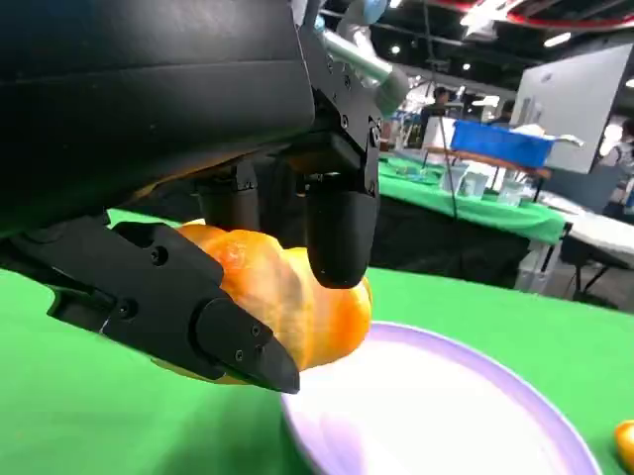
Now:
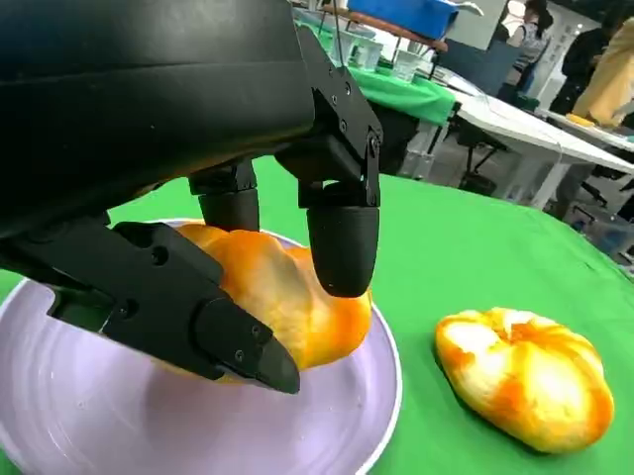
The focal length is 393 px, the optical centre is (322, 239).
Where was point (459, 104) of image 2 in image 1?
[569, 224]
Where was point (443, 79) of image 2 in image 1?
[544, 201]
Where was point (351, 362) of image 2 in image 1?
[535, 453]
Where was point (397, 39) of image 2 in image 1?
[500, 169]
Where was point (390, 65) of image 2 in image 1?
[497, 193]
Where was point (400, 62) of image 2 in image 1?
[506, 190]
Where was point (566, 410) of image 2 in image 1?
out of view
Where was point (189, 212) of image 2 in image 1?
hidden
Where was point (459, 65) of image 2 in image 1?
[558, 188]
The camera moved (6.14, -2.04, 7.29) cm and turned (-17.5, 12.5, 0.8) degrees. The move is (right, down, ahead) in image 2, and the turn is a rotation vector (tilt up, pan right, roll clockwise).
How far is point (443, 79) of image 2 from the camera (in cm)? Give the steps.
Match in image 1: (544, 201)
Lens distortion: small
Corrected for the turn = (544, 201) rotated by (17.5, -12.5, -0.8) degrees = (452, 79)
Shift in x = 452 - 443 = 9 px, too small to triangulate
Estimated depth ≈ 123.2 cm
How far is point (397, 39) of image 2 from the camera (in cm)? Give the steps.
Match in image 1: (500, 169)
Lens distortion: small
Corrected for the turn = (500, 169) rotated by (17.5, -12.5, -0.8) degrees = (415, 42)
Shift in x = 415 - 397 = 18 px
Pixels from centre = 415 - 322 = 93 px
Depth = (focal length × move right - pixels from centre × move ahead) / shift = (393 × 6.14 - 93 × 7.29) / 18 = (2413.02 - 677.97) / 18 = 1735.05 / 18 = 96.4 cm
